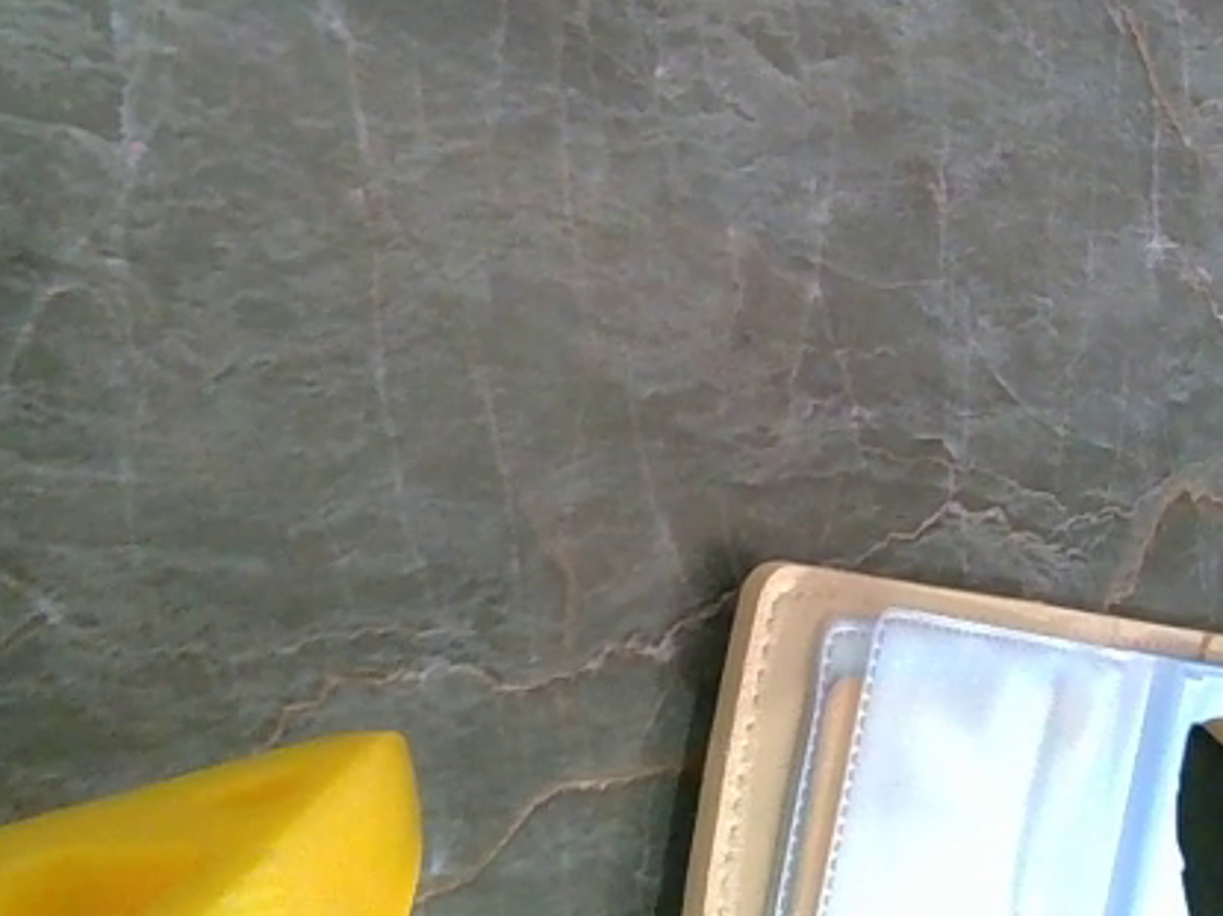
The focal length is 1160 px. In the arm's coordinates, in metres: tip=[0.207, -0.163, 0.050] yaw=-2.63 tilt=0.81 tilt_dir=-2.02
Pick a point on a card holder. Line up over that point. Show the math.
Card holder: pixel (994, 826)
Spot straight below the gripper: (543, 672)
Offset right in the image ≈ 0.061 m
Offset up in the image ≈ -0.031 m
Image right, in the arm's axes = (cos(yaw), sin(yaw)) = (cos(-2.63), sin(-2.63)) = (-0.872, -0.490)
Image up, in the arm's axes = (-sin(yaw), cos(yaw)) = (0.490, -0.872)
Move = offset right × image right + offset up × image up = 0.061 × (-0.872, -0.490) + (-0.031) × (0.490, -0.872) = (-0.068, -0.003) m
New position = tip + move = (0.207, -0.163) + (-0.068, -0.003) = (0.139, -0.166) m
Distance to move = √((-0.068)² + (-0.003)²) = 0.068 m
Lined up to begin with (within 0.02 m)? 0.068 ≥ 0.02, so no
